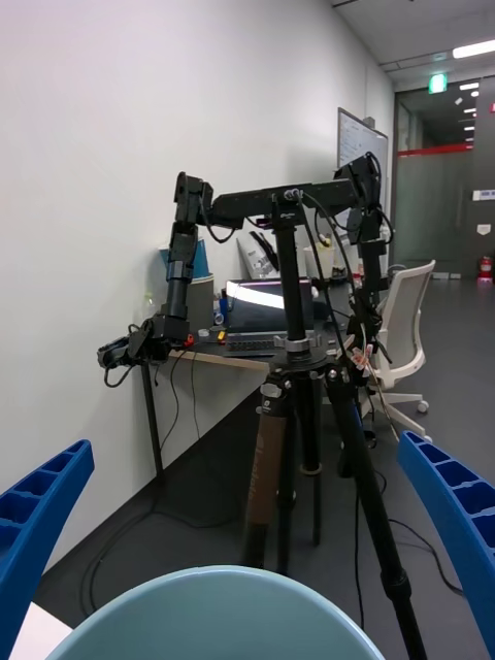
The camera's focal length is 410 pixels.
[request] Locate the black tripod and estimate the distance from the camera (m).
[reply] (299, 413), 0.72 m
